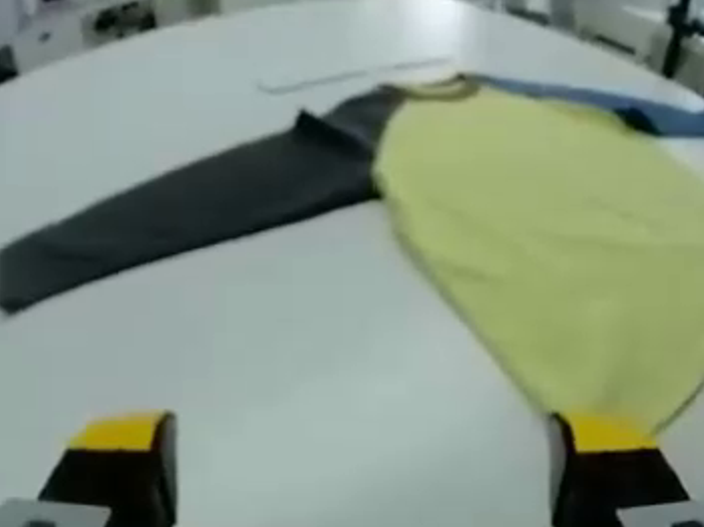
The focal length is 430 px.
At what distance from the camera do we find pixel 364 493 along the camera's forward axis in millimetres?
165

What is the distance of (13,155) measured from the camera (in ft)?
1.331

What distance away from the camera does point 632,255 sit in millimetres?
267

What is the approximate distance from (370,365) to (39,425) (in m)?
0.189

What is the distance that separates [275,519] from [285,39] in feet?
2.372

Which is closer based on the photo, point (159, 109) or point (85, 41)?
point (159, 109)

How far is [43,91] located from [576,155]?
849 millimetres

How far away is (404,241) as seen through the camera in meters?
0.284

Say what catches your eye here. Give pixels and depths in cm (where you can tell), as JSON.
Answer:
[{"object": "blue sleeve", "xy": [644, 109]}, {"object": "dark grey sleeve", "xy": [183, 205], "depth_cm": 31.3}]

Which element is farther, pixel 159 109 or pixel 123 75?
pixel 123 75

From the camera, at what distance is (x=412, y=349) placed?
0.726 feet

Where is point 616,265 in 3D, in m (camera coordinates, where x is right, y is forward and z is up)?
(0.187, 0.260, -0.004)

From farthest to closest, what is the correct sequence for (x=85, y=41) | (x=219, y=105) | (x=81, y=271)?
(x=85, y=41)
(x=219, y=105)
(x=81, y=271)

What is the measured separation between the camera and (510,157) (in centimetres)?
36.0

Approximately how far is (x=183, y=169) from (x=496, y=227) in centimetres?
26.8

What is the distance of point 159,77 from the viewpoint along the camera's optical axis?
0.556 m

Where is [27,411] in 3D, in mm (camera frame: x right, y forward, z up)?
(-185, 179, -87)

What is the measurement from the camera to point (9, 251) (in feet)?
0.897
